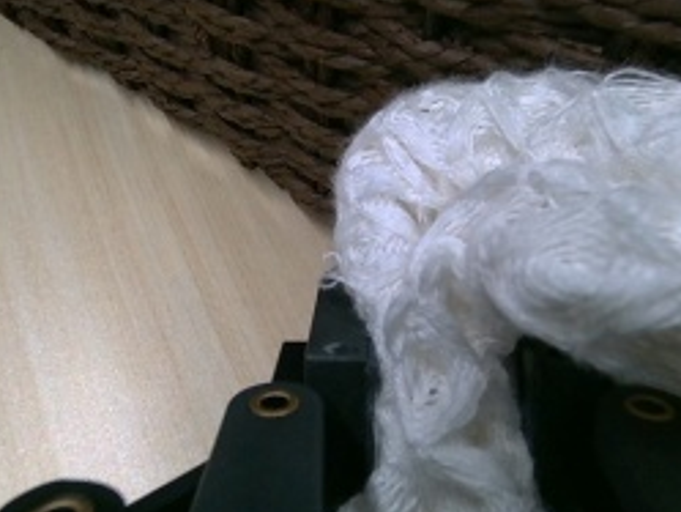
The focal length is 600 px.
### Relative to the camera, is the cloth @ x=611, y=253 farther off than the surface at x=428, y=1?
No.

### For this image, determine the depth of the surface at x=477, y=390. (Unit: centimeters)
7.5 cm from the camera.

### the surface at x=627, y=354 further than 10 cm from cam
No.

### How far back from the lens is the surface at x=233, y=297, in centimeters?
14.9 cm, roughly.

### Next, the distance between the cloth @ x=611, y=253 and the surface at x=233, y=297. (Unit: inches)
My estimate is 4.0 in.

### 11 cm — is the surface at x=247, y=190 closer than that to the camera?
No.

